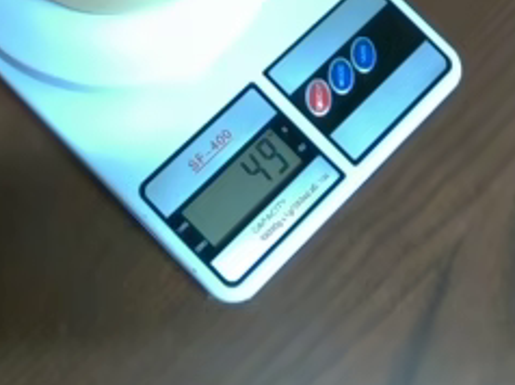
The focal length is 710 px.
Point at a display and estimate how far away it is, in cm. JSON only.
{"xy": [267, 163], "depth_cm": 28.8}
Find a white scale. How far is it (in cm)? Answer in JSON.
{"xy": [232, 98], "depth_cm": 29.3}
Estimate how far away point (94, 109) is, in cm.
28.8
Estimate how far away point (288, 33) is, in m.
0.303
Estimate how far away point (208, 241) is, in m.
0.277
